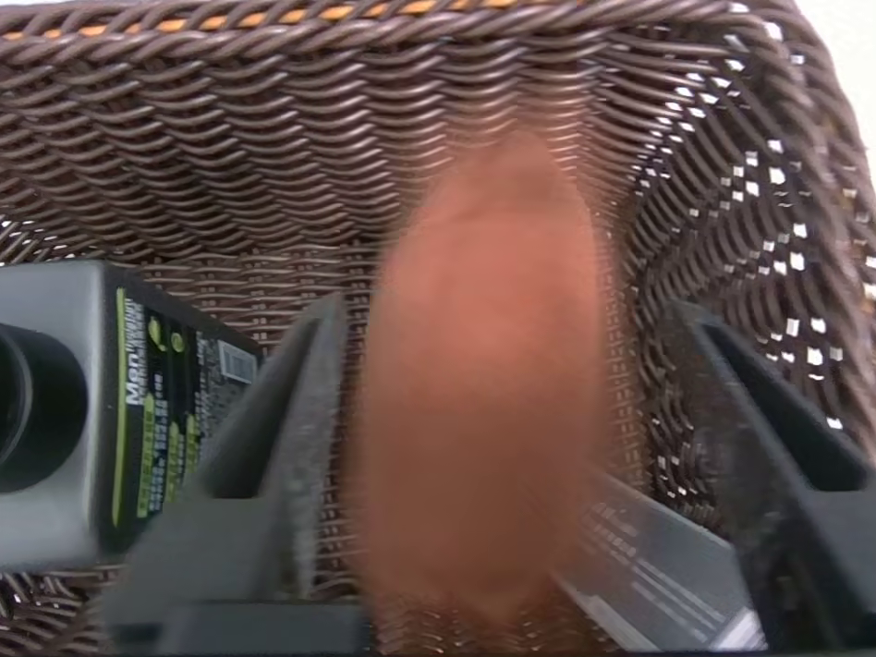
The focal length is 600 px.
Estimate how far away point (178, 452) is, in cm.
14.7
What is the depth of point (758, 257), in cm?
16.0
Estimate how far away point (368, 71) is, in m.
0.165
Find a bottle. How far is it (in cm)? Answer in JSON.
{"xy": [18, 416], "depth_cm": 10.4}
